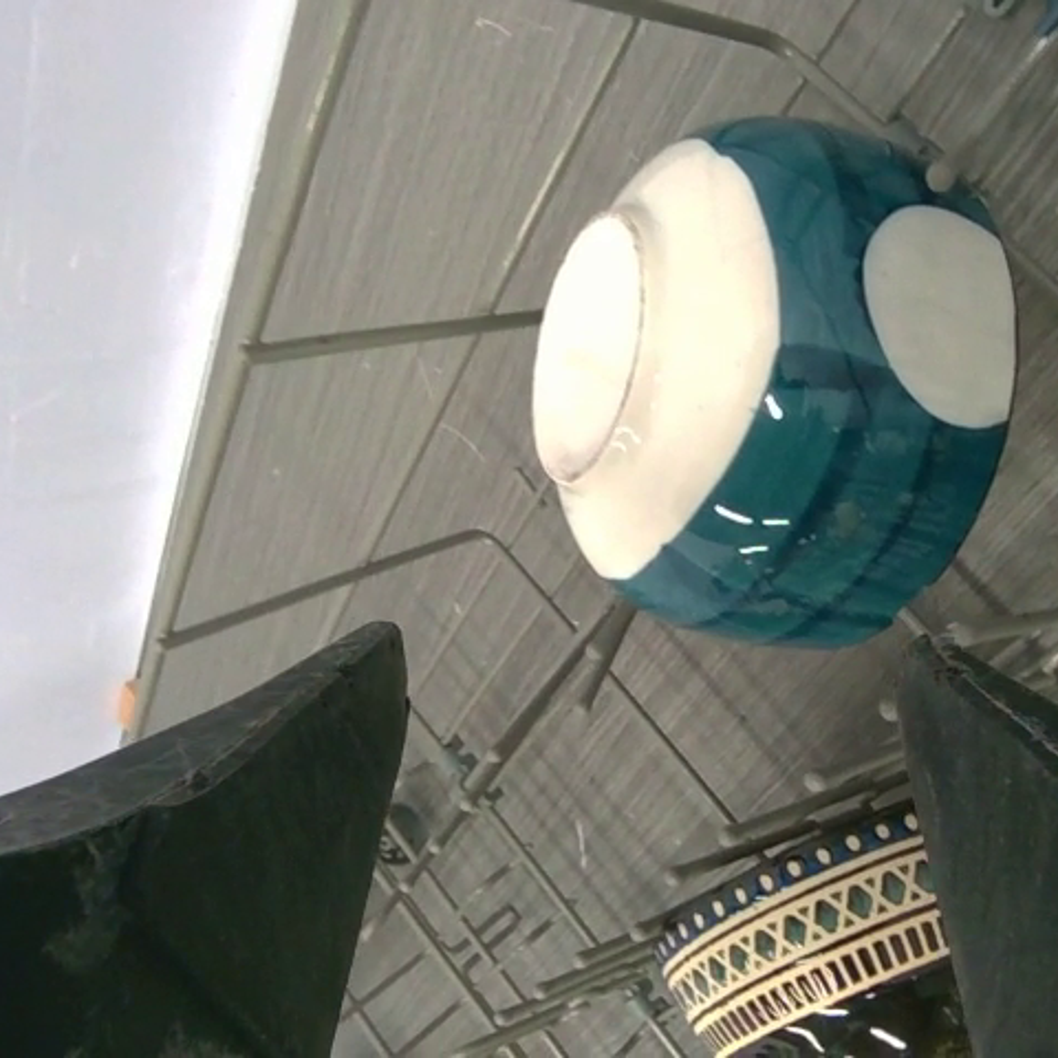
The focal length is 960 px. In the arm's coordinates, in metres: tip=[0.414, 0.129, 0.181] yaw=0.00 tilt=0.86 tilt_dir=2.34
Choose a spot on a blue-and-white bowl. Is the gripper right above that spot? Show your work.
Blue-and-white bowl: pixel (781, 342)
Going straight down, the gripper lands at: (782, 590)
Offset right in the image ≈ 0.001 m
Offset up in the image ≈ 0.046 m
Image right, in the arm's axes = (cos(yaw), sin(yaw)) = (cos(0.00), sin(0.00)) = (1.000, 0.000)
Image up, in the arm's axes = (-sin(yaw), cos(yaw)) = (0.000, 1.000)
Move = offset right * image right + offset up * image up = 0.001 * (1.000, 0.000) + 0.046 * (0.000, 1.000) = (0.001, 0.046) m
Goal = tip + move = (0.414, 0.129) + (0.001, 0.046) = (0.415, 0.175) m
Distance to move = sqrt(0.001^2 + 0.046^2) = 0.046 m
Lined up (within 0.02 m)? 0.046 >= 0.02, so no
